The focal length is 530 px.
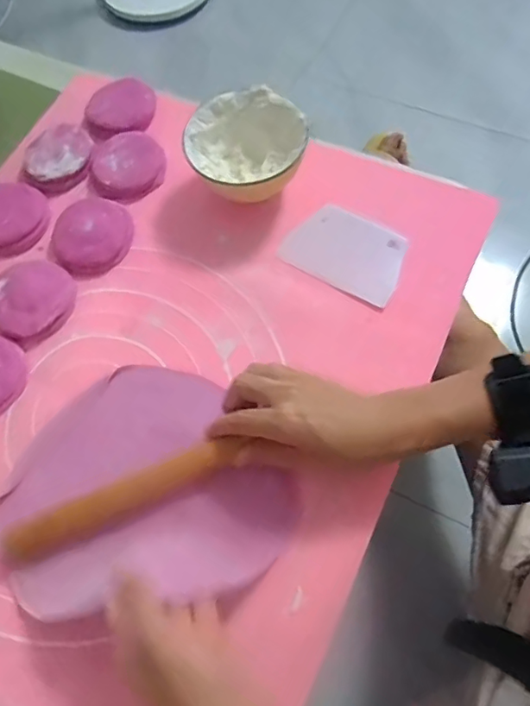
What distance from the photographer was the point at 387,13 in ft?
4.71

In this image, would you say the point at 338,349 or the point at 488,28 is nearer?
the point at 338,349

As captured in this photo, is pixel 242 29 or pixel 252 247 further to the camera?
pixel 242 29

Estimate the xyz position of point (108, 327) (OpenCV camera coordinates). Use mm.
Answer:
(-145, -24, 495)

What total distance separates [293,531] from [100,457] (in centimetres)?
17.0

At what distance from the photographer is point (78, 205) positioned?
54.1 centimetres

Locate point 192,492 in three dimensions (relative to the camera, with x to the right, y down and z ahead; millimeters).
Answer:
(-57, 109, 418)

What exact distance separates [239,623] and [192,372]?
0.670ft

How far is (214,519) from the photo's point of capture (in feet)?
1.35

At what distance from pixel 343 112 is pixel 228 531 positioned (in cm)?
113.5

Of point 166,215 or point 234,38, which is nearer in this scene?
point 166,215

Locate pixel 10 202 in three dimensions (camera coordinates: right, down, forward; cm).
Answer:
(-26.1, -15.5, 54.9)

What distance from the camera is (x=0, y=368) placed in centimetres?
47.5

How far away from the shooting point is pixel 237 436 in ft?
1.32

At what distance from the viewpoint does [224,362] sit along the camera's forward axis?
0.47 metres

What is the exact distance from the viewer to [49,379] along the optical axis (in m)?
0.47

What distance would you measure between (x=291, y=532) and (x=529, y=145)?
3.576 feet

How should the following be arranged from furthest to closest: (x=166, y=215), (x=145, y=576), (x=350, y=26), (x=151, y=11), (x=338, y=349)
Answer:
(x=350, y=26), (x=151, y=11), (x=166, y=215), (x=338, y=349), (x=145, y=576)

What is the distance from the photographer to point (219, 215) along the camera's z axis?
0.53 meters

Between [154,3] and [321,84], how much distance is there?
500 millimetres

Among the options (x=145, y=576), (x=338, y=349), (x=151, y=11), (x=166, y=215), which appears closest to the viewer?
(x=145, y=576)

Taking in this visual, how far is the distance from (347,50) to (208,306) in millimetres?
1330

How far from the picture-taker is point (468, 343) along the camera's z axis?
2.250 feet
